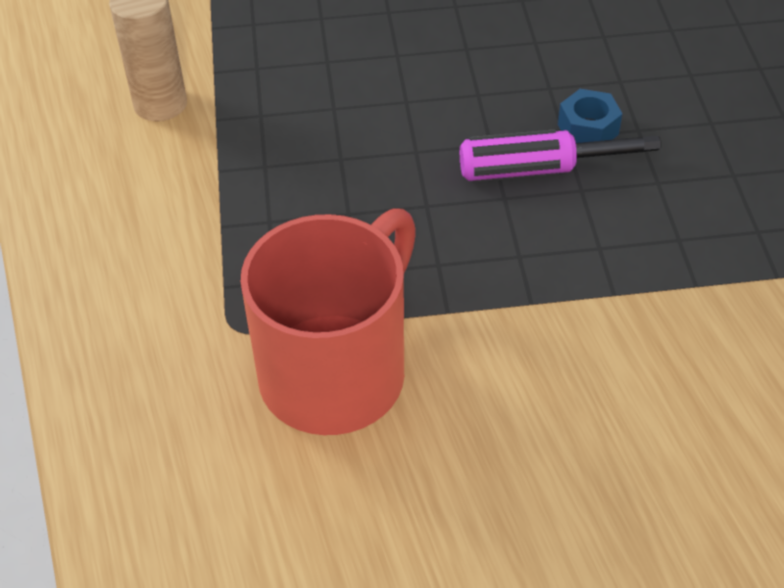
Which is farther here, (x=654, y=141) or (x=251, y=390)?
(x=654, y=141)

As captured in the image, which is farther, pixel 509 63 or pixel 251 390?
pixel 509 63

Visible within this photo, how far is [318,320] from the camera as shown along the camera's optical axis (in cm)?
64.0

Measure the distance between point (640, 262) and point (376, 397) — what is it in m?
0.177

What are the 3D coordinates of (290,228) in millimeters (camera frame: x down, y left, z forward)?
(-31, 48, 584)

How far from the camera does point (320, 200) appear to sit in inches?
27.64

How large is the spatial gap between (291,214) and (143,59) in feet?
0.416

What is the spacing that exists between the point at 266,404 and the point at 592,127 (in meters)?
0.257

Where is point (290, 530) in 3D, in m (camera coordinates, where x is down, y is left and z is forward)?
(0.110, 0.047, 0.567)

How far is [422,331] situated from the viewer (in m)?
0.640

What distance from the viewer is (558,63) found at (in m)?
0.776

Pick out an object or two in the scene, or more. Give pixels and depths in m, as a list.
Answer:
- nut [590, 109]: 0.737 m
- mug [329, 296]: 0.630 m

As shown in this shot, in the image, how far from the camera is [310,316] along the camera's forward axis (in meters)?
0.639

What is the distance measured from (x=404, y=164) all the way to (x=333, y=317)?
0.124m

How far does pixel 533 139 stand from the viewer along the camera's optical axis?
696mm

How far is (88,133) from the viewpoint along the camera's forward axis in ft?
2.433

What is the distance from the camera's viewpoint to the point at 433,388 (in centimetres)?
61.7
